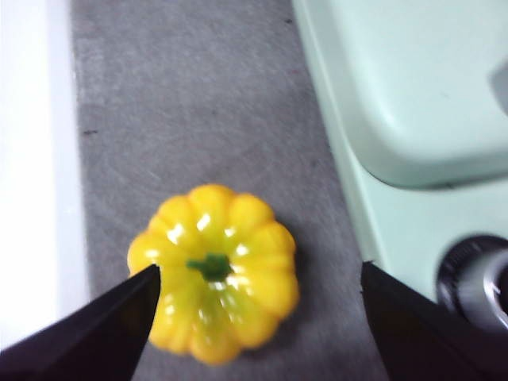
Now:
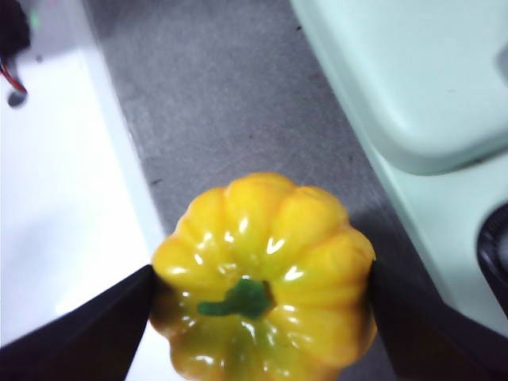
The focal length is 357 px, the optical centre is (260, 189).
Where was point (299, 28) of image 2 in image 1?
[289, 21]
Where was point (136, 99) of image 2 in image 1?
[92, 39]
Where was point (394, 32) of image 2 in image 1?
[403, 27]
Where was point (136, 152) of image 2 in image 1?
[75, 95]
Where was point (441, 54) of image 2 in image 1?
[445, 60]
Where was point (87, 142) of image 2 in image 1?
[17, 68]
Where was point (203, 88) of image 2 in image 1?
[173, 49]
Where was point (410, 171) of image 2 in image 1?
[383, 179]
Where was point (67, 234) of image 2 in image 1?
out of view
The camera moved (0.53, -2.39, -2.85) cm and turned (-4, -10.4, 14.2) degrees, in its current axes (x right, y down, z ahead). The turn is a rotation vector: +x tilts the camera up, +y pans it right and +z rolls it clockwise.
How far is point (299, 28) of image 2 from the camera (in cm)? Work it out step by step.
Match in image 1: (289, 21)
Lens distortion: small
Without the rotation = (289, 21) rotated by (4, 10.4, -14.2) degrees = (309, -25)
Disparity in y = -25 − 28 = -53 px
Pixels from centre = -25 − 189 = -214 px
Depth = (focal length × move down − pixels from centre × move ahead) ÷ disparity = (357 × (-2.39) − (-214) × (-2.85)) ÷ (-53) = (-853.23 − 609.9) ÷ (-53) = -1463.13 ÷ (-53) = 27.6 cm
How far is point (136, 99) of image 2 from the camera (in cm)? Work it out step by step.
Match in image 1: (92, 39)
Lens distortion: small
Without the rotation = (92, 39) rotated by (4, 10.4, -14.2) degrees = (130, 58)
Disparity in y = 58 − 99 = -41 px
Pixels from centre = 58 − 189 = -131 px
Depth = (focal length × move down − pixels from centre × move ahead) ÷ disparity = (357 × (-2.39) − (-131) × (-2.85)) ÷ (-41) = (-853.23 − 373.35) ÷ (-41) = -1226.58 ÷ (-41) = 29.9 cm
